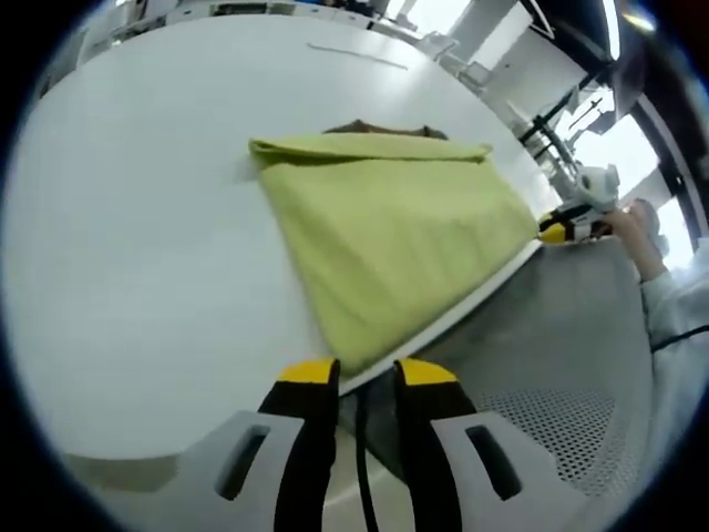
please estimate depth for the spot at pixel (327, 252)
1: 8.2 centimetres 2: 48.1 centimetres 3: 26.6 centimetres 4: 14.8 centimetres
-> 4
How long would a straight line from the spot at pixel (377, 327) to the spot at pixel (400, 245) be?
1: 12.3 centimetres 2: 23.7 centimetres 3: 6.3 centimetres
-> 3
Report the depth difference of the spot at pixel (270, 140) with respect to the spot at pixel (239, 398).
1: 9.6 centimetres 2: 5.8 centimetres
-> 2
Is the spot at pixel (400, 245) located more distant from the camera compared to the spot at pixel (377, 327)?
1: Yes 2: No
-> 1
How far away does the spot at pixel (328, 341) sit from the point where this was shot?
1: 134.9 centimetres 2: 13.1 centimetres 3: 28.5 centimetres 4: 62.0 centimetres
-> 2
Please determine how far apart the spot at pixel (239, 398) and the spot at pixel (270, 140) are.
1: 4.1 centimetres 2: 2.0 centimetres 3: 17.9 centimetres 4: 8.6 centimetres
-> 3
So how far away from us is the spot at pixel (390, 333) in this picture?
1: 13.5 centimetres 2: 8.0 centimetres 3: 4.8 centimetres
-> 1
